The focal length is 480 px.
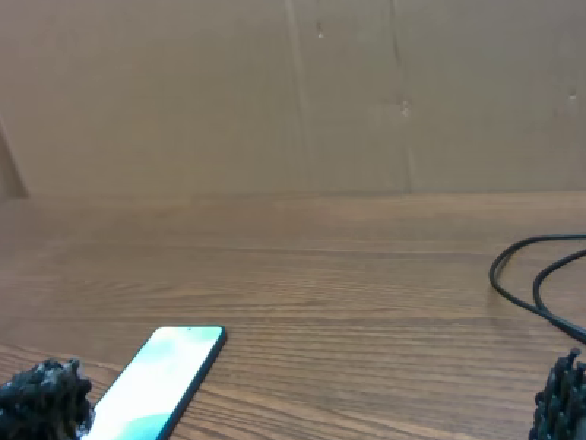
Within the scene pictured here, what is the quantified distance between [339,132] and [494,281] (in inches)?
12.43

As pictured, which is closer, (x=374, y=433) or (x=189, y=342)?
(x=374, y=433)

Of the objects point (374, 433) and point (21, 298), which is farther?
point (21, 298)

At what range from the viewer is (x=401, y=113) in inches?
23.94

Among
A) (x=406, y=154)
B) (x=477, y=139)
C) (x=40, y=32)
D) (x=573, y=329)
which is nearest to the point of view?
(x=573, y=329)

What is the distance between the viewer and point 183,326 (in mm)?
471

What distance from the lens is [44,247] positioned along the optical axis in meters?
0.742

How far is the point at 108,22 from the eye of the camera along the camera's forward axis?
0.754 m

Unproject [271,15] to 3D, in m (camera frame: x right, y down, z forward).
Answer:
(-0.028, -0.274, 0.632)

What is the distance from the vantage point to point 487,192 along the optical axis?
23.55 inches

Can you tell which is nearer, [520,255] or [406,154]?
[520,255]

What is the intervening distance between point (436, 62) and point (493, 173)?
0.156 metres

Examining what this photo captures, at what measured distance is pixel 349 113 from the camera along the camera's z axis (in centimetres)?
63.9

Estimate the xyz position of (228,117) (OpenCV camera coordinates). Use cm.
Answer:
(-9.7, -15.7, 73.0)

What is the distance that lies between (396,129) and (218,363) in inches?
14.92

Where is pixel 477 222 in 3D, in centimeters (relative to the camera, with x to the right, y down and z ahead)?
(21.1, 0.3, 53.2)

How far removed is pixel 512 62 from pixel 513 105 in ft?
0.165

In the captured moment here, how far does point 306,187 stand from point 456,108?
0.249 meters

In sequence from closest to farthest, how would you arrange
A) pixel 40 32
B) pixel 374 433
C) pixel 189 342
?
pixel 374 433, pixel 189 342, pixel 40 32

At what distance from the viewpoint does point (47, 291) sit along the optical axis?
1.977 feet

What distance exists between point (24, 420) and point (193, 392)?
321mm

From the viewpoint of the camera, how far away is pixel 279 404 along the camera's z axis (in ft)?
1.157

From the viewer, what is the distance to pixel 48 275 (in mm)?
648
